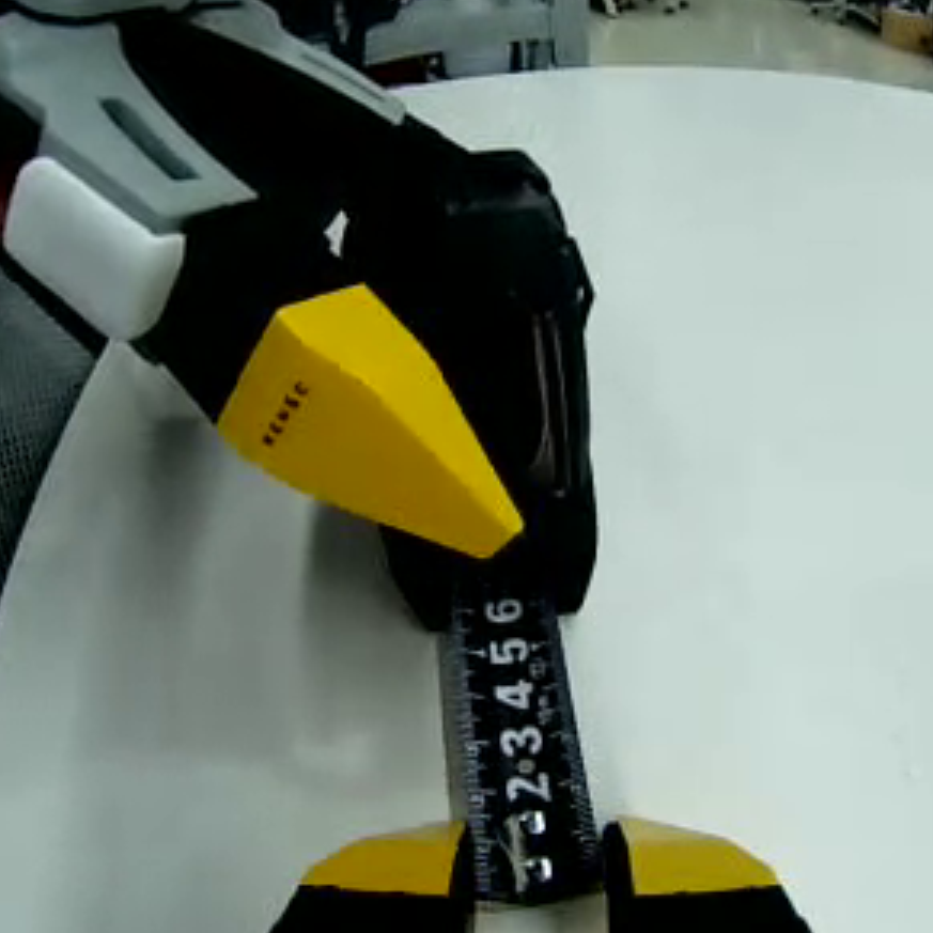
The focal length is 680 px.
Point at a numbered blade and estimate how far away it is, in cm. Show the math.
Pixel: (511, 726)
Edge pixels: (450, 757), (576, 733)
Size in the image = sqrt((576 - 450)^2 + (757 - 733)^2) = 128 px
Actual size ≈ 2.4 cm
Depth = focal length * actual size / size in the image = 680 * 2.4 / 128 = 12.8 cm
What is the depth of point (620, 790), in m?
0.129
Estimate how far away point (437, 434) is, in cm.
10.5
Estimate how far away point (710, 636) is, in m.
0.148
